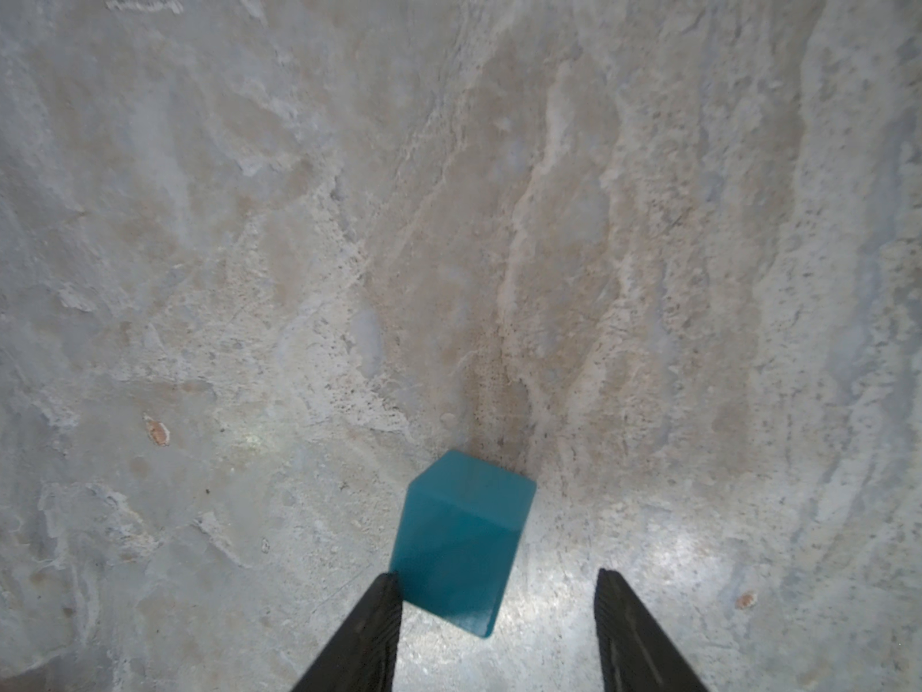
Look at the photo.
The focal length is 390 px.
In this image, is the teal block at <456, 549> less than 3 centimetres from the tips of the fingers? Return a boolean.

True

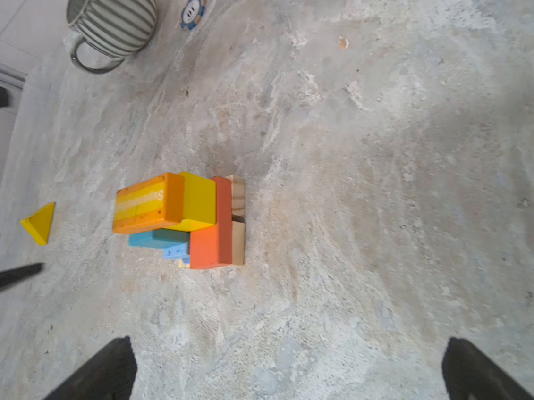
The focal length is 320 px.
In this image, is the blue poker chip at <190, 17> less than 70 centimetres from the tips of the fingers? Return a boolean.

True

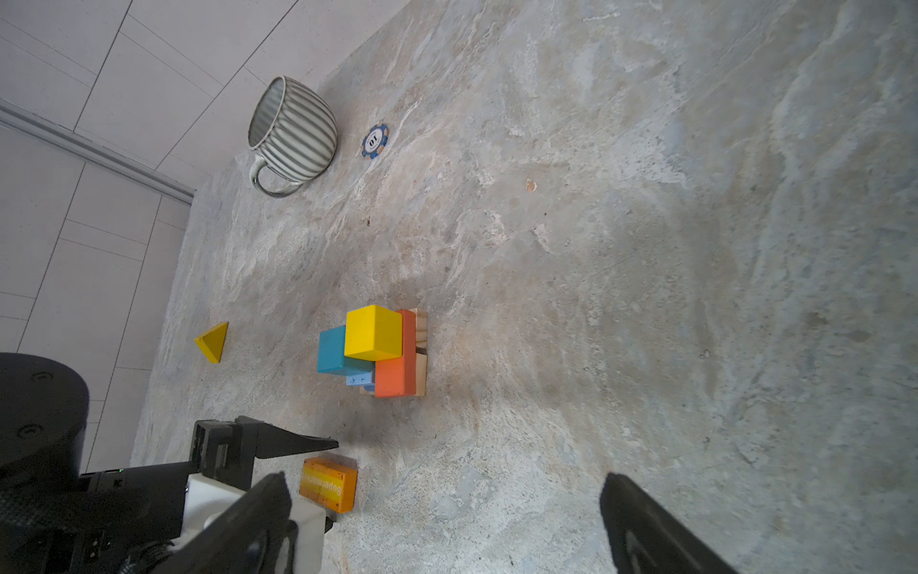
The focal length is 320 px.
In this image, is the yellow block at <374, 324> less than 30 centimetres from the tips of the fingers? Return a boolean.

True

